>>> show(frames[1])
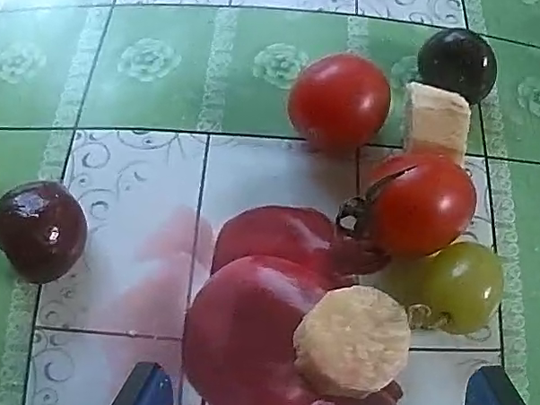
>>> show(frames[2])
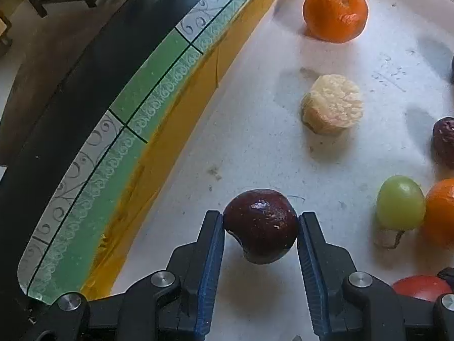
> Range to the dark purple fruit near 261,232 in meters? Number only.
0.111
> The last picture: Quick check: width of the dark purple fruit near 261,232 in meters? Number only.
0.025
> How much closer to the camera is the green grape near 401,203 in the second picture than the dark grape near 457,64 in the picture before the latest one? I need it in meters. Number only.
0.049
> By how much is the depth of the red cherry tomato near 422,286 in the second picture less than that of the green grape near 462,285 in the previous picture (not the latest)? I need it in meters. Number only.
0.046
